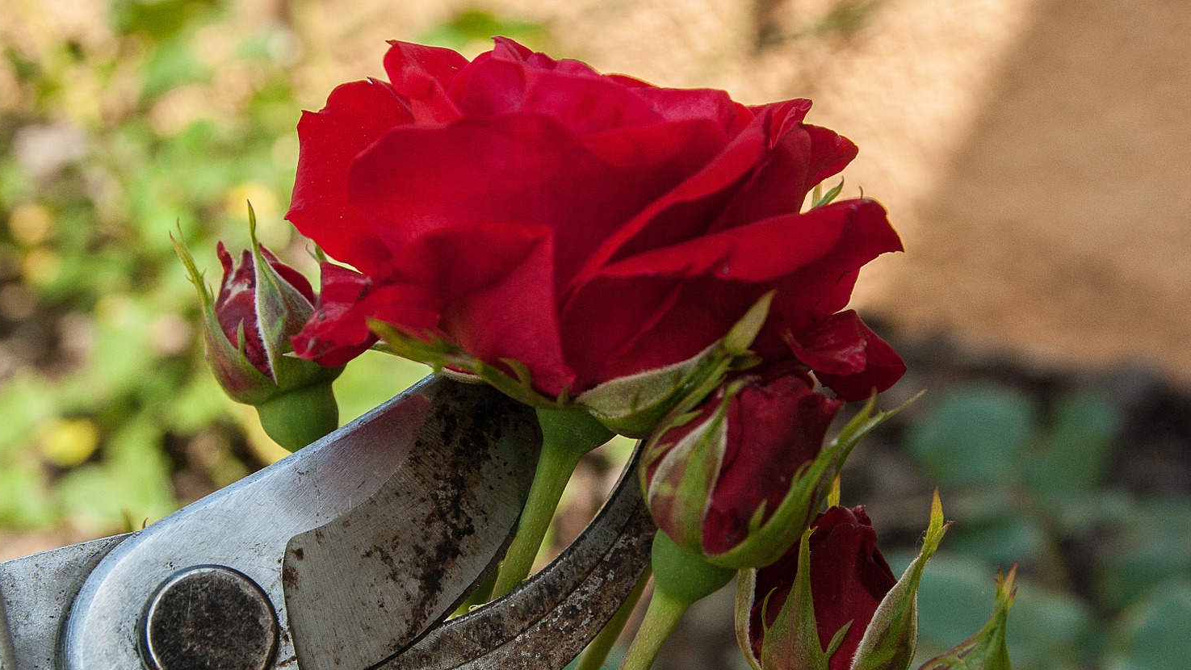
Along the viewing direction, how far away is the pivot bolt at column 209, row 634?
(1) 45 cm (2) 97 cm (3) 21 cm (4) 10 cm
3
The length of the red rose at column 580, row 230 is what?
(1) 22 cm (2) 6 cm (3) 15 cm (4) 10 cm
2
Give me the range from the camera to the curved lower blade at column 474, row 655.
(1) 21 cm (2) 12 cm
1
